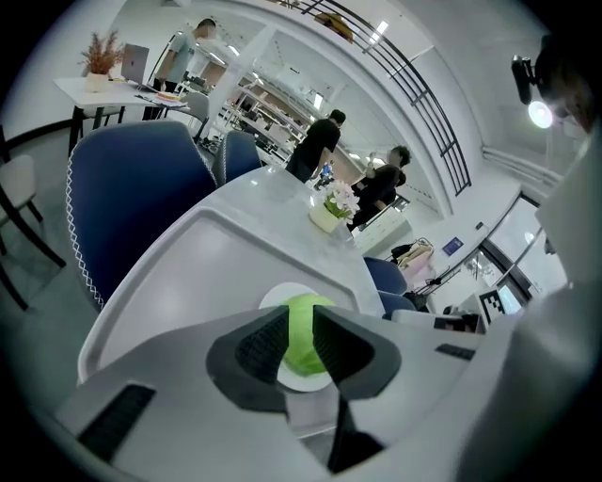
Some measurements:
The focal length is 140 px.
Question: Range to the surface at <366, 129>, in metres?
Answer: 3.027 m

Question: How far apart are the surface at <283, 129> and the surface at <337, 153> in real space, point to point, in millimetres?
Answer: 3674 mm

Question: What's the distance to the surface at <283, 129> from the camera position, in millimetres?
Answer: 2048 mm

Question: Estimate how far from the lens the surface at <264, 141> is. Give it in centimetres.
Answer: 304.7 cm

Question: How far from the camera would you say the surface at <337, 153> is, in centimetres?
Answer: 494.5 cm

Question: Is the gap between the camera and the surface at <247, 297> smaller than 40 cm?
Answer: Yes

